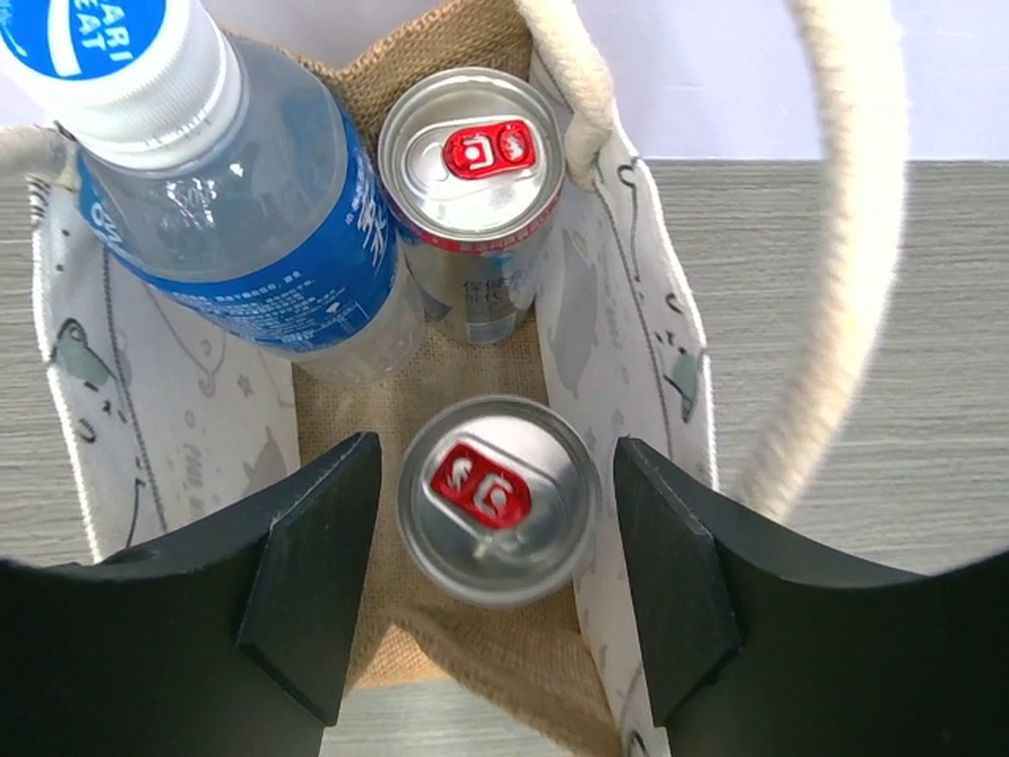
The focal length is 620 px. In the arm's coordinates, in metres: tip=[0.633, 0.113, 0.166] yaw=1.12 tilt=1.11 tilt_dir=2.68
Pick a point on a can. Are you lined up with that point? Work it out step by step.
Can: pixel (498, 502)
Going straight down, the gripper lands at: (495, 455)
Gap right in the picture ~ 0.001 m
Gap up in the picture ~ -0.012 m
Picture right, in the arm's axes = (cos(yaw), sin(yaw)) = (cos(1.12), sin(1.12)) = (0.436, 0.900)
Picture up, in the arm's axes = (-sin(yaw), cos(yaw)) = (-0.900, 0.436)
Move = gap right * picture right + gap up * picture up = 0.001 * (0.436, 0.900) + (-0.012) * (-0.900, 0.436) = (0.011, -0.004) m
Target = tip + move = (0.633, 0.113) + (0.011, -0.004) = (0.644, 0.109) m
Length of the move = sqrt(0.011**2 + (-0.004)**2) = 0.012 m
Lined up (within 0.02 m)? 0.012 < 0.02, so yes
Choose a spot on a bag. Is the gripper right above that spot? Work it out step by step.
Bag: pixel (103, 410)
Going straight down, the gripper lands at: (495, 455)
Gap right in the picture ~ -0.092 m
Gap up in the picture ~ 0.008 m
Picture right, in the arm's axes = (cos(yaw), sin(yaw)) = (cos(1.12), sin(1.12)) = (0.436, 0.900)
Picture up, in the arm's axes = (-sin(yaw), cos(yaw)) = (-0.900, 0.436)
Move = gap right * picture right + gap up * picture up = -0.092 * (0.436, 0.900) + 0.008 * (-0.900, 0.436) = (-0.047, -0.079) m
Target = tip + move = (0.633, 0.113) + (-0.047, -0.079) = (0.586, 0.034) m
Length of the move = sqrt((-0.047)**2 + (-0.079)**2) = 0.092 m
Lined up (within 0.02 m)? 0.092 >= 0.02, so no
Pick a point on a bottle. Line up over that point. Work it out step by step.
Bottle: pixel (237, 205)
Going straight down, the gripper lands at: (495, 455)
Gap right in the picture ~ -0.050 m
Gap up in the picture ~ 0.042 m
Picture right, in the arm's axes = (cos(yaw), sin(yaw)) = (cos(1.12), sin(1.12)) = (0.436, 0.900)
Picture up, in the arm's axes = (-sin(yaw), cos(yaw)) = (-0.900, 0.436)
Move = gap right * picture right + gap up * picture up = -0.050 * (0.436, 0.900) + 0.042 * (-0.900, 0.436) = (-0.060, -0.027) m
Target = tip + move = (0.633, 0.113) + (-0.060, -0.027) = (0.573, 0.086) m
Length of the move = sqrt((-0.060)**2 + (-0.027)**2) = 0.066 m
Lined up to begin with (within 0.02 m)? 0.066 >= 0.02, so no
